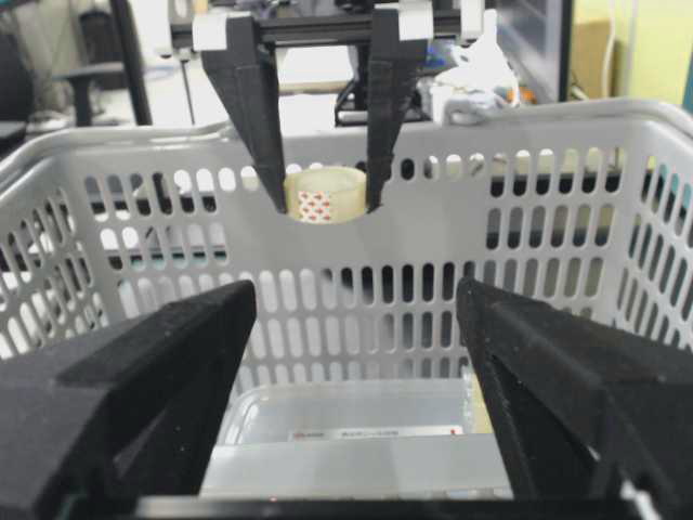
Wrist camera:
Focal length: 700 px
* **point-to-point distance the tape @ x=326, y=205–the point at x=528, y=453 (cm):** 16.5
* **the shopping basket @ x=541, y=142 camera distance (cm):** 36.9
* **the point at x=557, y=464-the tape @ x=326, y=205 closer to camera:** point at x=557, y=464
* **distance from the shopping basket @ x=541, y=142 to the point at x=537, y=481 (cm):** 28.3
